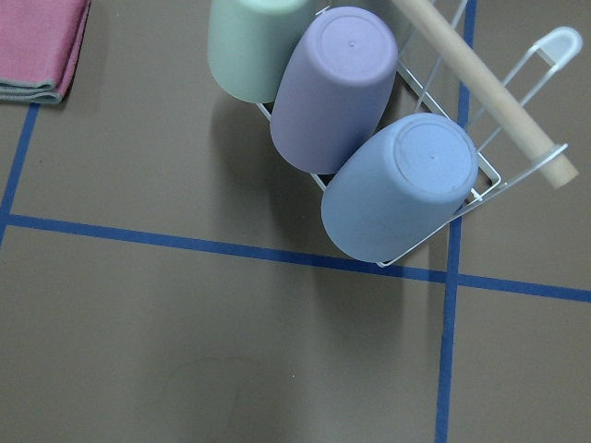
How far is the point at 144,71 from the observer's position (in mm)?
407

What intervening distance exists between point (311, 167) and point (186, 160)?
13.5 cm

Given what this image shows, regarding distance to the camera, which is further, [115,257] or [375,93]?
[115,257]

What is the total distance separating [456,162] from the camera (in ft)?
0.734

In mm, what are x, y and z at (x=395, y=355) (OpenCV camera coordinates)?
(84, 114, 357)

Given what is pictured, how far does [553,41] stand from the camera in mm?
238

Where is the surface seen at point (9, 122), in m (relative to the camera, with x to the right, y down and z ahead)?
(-0.268, -0.092, 0.397)

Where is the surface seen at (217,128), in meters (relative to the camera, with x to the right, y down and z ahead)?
(-0.073, -0.085, 0.395)

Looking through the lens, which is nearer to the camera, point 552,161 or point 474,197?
point 552,161

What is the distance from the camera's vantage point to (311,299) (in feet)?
1.199

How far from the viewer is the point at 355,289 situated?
367mm

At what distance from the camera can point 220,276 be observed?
14.54 inches

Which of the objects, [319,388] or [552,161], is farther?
[319,388]

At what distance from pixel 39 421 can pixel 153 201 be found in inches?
7.97

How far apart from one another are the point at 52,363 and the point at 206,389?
13.2cm

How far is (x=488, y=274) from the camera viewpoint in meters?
0.369

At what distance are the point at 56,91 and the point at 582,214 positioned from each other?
0.488m

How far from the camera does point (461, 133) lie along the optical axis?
230 millimetres

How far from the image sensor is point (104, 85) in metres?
0.404

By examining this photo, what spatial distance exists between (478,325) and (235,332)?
206 mm

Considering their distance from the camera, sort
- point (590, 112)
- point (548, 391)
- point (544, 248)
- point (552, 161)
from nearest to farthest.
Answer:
1. point (552, 161)
2. point (548, 391)
3. point (544, 248)
4. point (590, 112)

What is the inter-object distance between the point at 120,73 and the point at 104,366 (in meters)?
0.268

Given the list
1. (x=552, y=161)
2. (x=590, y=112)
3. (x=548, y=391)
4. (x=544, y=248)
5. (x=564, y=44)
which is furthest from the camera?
(x=590, y=112)
